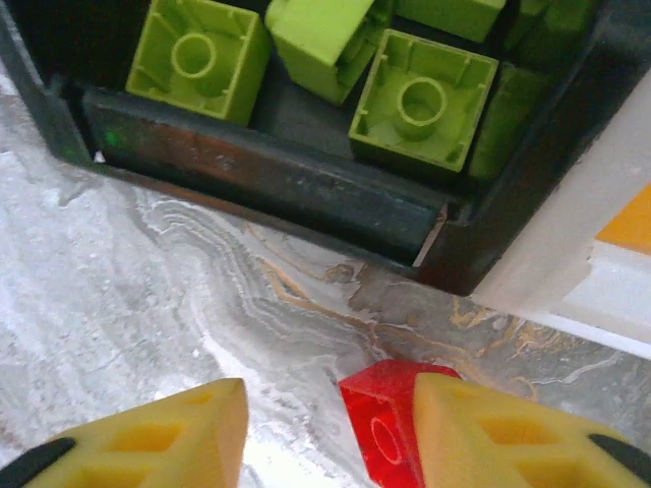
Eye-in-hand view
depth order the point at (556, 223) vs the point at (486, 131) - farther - The point at (486, 131).
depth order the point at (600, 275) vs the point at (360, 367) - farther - The point at (360, 367).
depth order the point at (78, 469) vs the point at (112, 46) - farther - The point at (112, 46).
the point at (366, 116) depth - 11.0 cm.
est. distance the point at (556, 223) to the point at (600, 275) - 2.0 cm.
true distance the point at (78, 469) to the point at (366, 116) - 9.8 cm.
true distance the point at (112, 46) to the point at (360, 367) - 12.0 cm.
